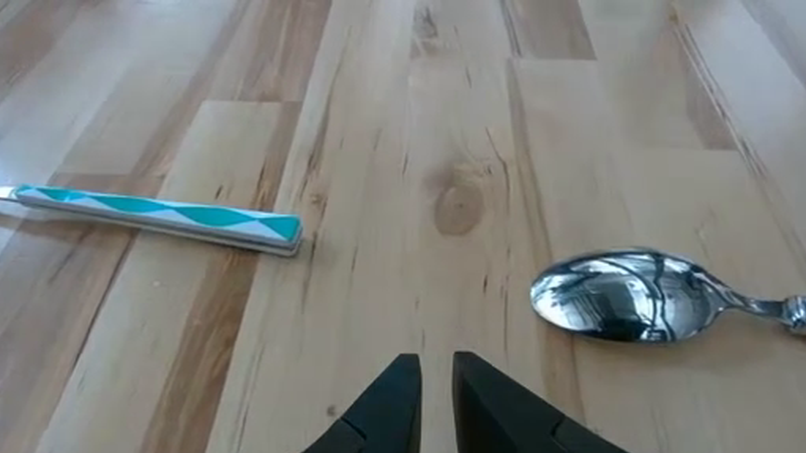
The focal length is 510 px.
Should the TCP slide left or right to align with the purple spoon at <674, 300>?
right
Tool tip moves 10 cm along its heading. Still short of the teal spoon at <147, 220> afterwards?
no
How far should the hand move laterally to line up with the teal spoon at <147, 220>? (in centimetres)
9.2 cm left
